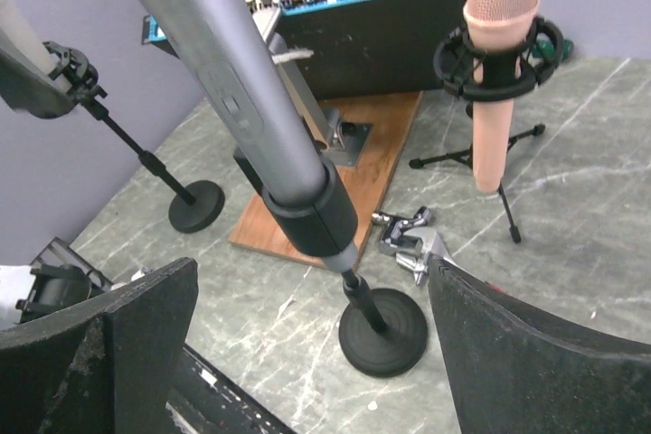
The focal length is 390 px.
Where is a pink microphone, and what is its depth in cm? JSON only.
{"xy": [500, 18], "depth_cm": 26.7}
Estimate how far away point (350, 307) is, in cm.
50.8
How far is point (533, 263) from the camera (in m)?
0.477
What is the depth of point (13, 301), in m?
0.482
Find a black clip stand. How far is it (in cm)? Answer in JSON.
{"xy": [197, 205], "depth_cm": 70.1}
